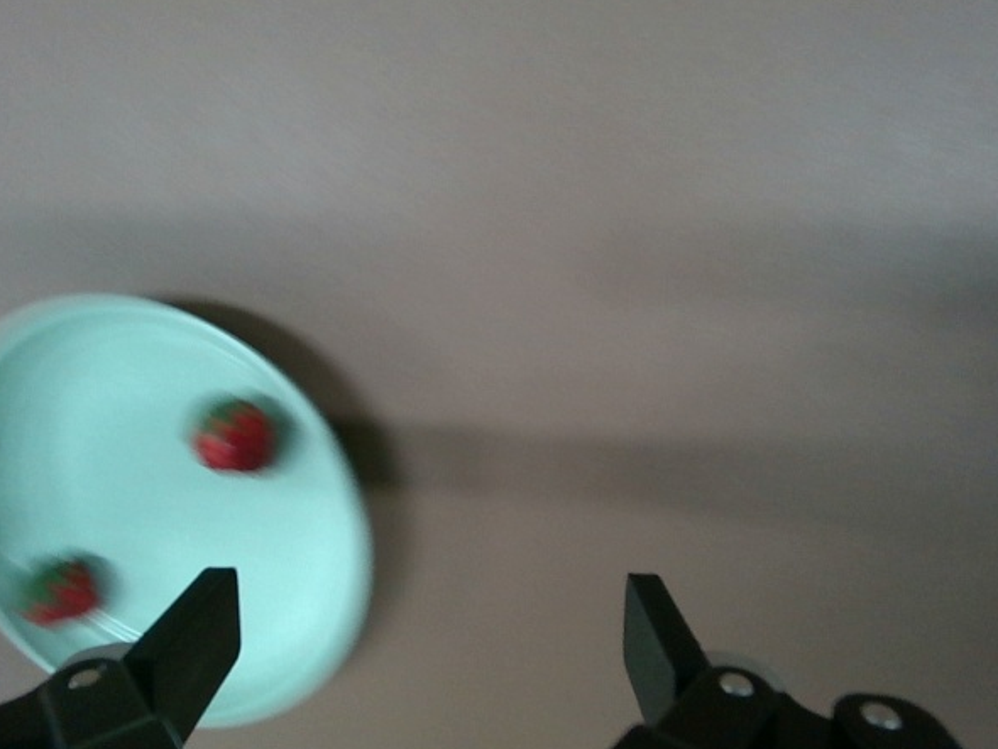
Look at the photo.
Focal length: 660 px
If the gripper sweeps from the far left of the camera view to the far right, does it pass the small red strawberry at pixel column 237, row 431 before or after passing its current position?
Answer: Before.
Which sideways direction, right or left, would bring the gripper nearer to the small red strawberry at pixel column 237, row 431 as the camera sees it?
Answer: Left.
